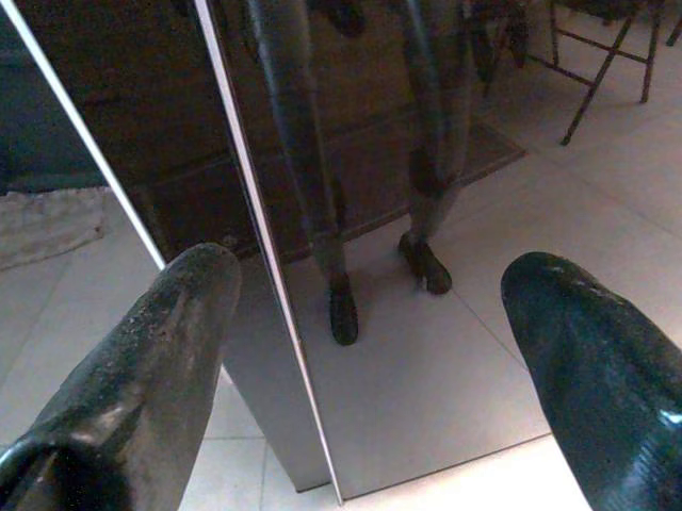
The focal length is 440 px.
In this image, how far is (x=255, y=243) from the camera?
8.83 inches

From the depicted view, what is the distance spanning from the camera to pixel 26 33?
0.448ft

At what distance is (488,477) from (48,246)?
43.36 inches

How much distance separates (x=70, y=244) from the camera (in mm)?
1072

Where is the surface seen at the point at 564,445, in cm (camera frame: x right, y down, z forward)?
(4.1, 3.5, 8.0)

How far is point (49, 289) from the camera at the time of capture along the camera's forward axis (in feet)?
3.234

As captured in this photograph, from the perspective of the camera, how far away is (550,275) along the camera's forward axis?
0.084 meters

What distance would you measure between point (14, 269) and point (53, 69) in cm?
114.3

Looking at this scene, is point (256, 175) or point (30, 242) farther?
point (30, 242)

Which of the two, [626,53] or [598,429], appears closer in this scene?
[598,429]

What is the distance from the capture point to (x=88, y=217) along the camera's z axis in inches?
43.83

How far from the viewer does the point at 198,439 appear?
0.258 feet

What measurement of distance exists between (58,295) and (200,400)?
108.9cm

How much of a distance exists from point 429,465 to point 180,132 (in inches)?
24.63

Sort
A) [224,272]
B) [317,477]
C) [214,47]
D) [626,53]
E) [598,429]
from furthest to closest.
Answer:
1. [317,477]
2. [626,53]
3. [214,47]
4. [224,272]
5. [598,429]

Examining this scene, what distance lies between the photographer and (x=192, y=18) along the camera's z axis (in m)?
0.139

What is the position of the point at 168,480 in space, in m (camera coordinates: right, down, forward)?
(-0.027, 0.035, 0.067)

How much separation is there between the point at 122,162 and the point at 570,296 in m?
0.171

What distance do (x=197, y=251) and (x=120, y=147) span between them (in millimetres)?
107

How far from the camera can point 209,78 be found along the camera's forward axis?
155 mm

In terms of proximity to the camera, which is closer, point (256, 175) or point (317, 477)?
point (256, 175)

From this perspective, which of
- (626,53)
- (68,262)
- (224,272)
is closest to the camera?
(224,272)

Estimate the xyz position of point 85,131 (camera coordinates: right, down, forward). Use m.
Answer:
(-0.099, -0.047, 0.165)
